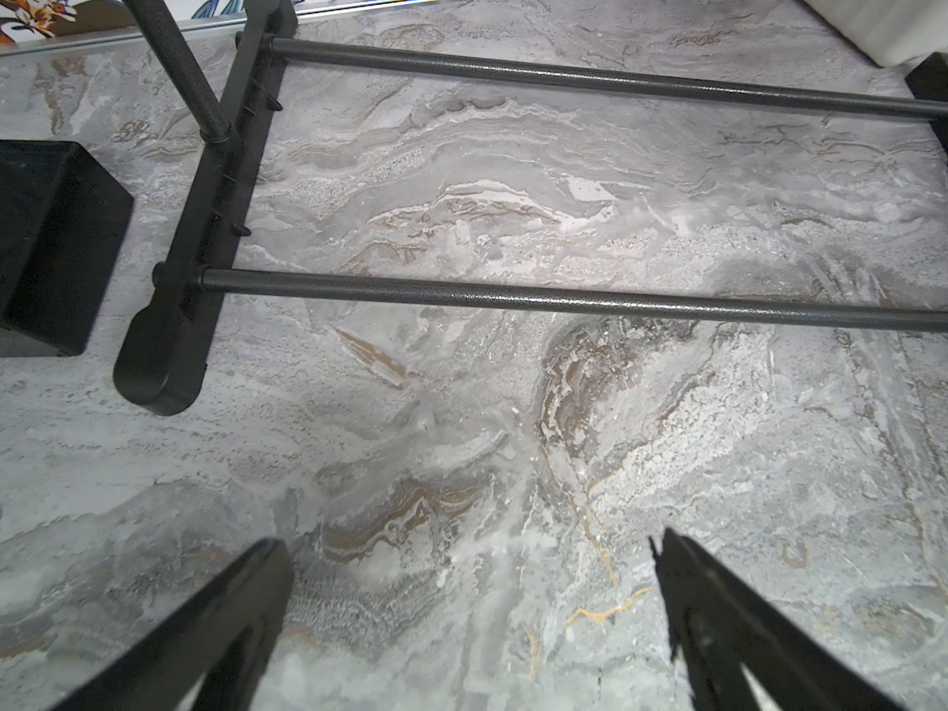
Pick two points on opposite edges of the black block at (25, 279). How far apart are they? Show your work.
Real size ~ 10.5 cm
Edge pixels: (25, 140), (25, 356)
Size in the image = 356 - 140 = 216 px
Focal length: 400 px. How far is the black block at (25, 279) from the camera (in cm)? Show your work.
Distance = focal length * real size / size in the image = 400 * 10.5 / 216 = 19.4 cm
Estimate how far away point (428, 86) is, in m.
0.31
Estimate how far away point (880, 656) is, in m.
0.19
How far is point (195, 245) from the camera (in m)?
0.22
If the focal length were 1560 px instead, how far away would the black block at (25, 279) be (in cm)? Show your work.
Distance = focal length * real size / size in the image = 1560 * 10.5 / 216 = 75.8 cm
